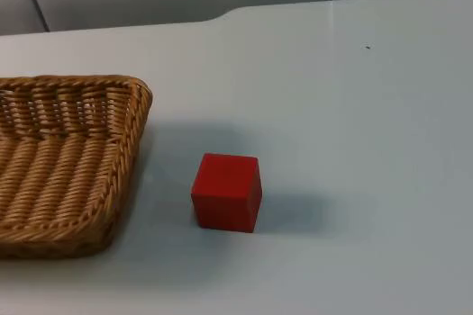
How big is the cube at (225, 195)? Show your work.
True size ≈ 6.6 cm
Edge pixels: (223, 230), (229, 155)
Size in the image = √((229 − 223)² + (230 − 155)²) = 75 px
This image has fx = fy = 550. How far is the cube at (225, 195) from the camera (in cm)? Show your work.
Depth = focal length × true size ÷ size in the image = 550 × 6.6 ÷ 75 = 48.4 cm
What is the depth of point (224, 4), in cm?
77.0
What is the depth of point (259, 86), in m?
0.62
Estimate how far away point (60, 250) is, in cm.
46.0
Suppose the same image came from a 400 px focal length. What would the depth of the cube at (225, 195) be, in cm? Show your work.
Depth = focal length × true size ÷ size in the image = 400 × 6.6 ÷ 75 = 35.2 cm
